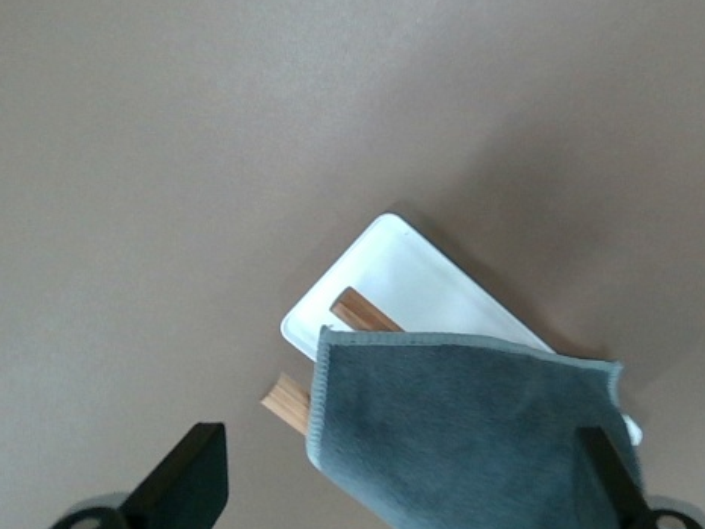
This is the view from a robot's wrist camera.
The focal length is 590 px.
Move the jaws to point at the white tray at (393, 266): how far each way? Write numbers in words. Two centimetres left and one centimetre up
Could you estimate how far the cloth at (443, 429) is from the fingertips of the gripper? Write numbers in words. Ten centimetres
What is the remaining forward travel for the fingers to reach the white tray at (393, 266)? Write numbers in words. Twenty-one centimetres
